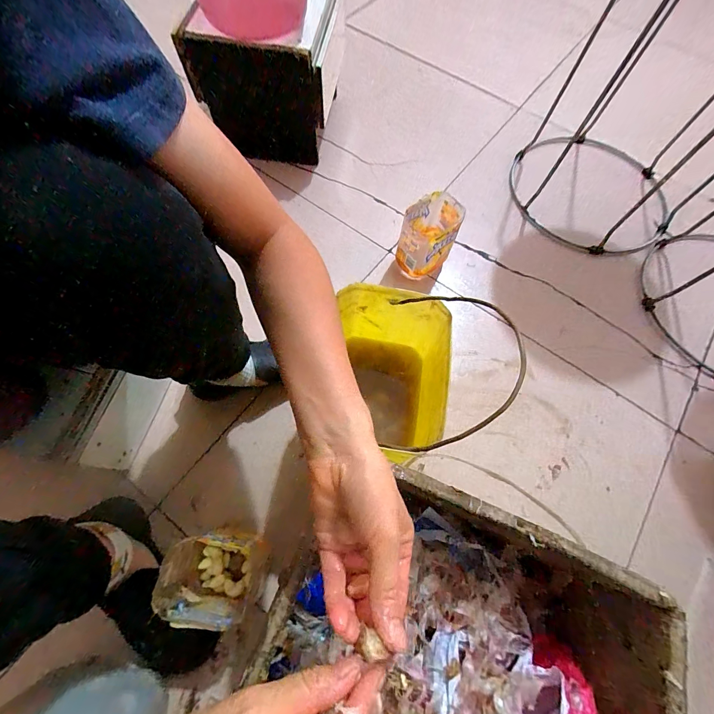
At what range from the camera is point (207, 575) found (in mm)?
455

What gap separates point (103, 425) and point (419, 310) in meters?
0.43

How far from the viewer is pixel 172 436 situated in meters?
0.55

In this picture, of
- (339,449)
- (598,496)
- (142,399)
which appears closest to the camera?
(339,449)

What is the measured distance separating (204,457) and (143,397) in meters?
0.13

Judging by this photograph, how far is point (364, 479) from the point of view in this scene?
0.22m

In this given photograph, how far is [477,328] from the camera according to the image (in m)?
0.64

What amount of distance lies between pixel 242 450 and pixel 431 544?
31.5 centimetres

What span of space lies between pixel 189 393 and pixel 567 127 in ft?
3.48

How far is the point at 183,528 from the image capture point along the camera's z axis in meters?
0.48

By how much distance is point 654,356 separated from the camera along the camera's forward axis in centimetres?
64.0

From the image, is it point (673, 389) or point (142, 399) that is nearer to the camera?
point (142, 399)

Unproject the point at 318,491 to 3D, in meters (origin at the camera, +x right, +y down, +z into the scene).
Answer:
(-0.026, 0.093, 0.232)

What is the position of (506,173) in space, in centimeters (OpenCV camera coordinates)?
(34.6, -42.4, 78.3)

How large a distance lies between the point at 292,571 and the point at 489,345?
487mm

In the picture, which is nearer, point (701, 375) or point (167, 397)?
point (167, 397)

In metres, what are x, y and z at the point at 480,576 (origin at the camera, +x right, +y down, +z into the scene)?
(0.139, 0.247, 0.380)

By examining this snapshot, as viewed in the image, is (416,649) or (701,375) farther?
(701,375)

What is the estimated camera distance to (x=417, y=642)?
1.201 ft

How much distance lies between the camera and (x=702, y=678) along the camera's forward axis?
501 mm

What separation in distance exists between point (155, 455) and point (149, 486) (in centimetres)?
4.7

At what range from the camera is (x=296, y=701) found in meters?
0.16

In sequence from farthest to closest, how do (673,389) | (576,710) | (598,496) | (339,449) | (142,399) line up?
(673,389), (598,496), (142,399), (576,710), (339,449)
